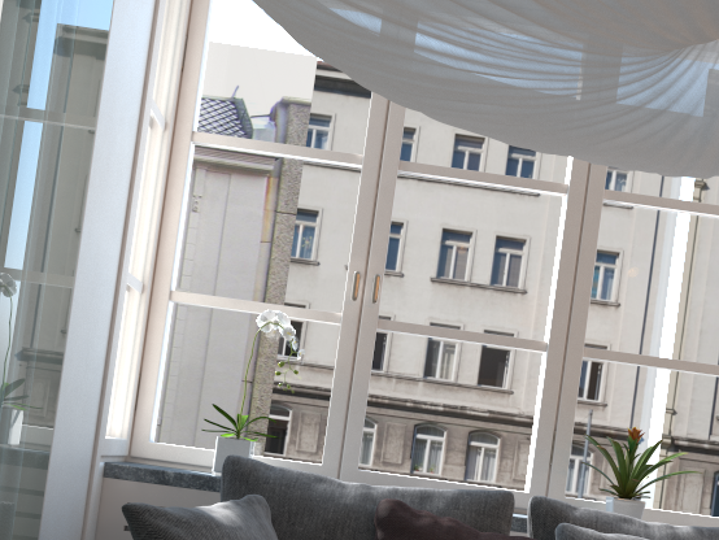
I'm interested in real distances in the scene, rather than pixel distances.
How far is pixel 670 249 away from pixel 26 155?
5625 cm

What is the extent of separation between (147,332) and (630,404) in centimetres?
5406

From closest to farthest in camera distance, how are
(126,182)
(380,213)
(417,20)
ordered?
(417,20)
(126,182)
(380,213)

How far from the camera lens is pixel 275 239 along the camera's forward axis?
6151 centimetres

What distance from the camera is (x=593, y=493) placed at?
55234mm

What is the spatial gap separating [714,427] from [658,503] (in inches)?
169

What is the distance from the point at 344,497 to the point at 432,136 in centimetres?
5869

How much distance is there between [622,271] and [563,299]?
54.7 metres

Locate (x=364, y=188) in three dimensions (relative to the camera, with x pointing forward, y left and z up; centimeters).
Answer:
(386, -2, 26)

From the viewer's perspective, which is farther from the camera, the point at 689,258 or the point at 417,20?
the point at 689,258

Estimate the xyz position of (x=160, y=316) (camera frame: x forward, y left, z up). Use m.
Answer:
(3.79, 0.65, -0.15)

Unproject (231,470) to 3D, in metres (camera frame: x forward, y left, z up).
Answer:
(3.14, 0.35, -0.55)

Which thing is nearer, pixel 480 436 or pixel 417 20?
pixel 417 20

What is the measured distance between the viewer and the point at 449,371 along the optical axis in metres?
59.1

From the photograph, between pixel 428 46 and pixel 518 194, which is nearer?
pixel 428 46

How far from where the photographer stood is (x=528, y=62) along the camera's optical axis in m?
1.50

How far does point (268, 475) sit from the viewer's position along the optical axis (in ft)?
10.3

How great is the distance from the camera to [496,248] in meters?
59.5

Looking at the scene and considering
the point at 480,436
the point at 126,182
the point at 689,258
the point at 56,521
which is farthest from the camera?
the point at 480,436

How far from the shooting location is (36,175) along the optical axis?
2469 mm

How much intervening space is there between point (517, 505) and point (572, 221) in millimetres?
960

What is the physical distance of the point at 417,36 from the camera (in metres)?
1.50

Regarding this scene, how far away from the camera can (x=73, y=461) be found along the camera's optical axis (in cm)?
302
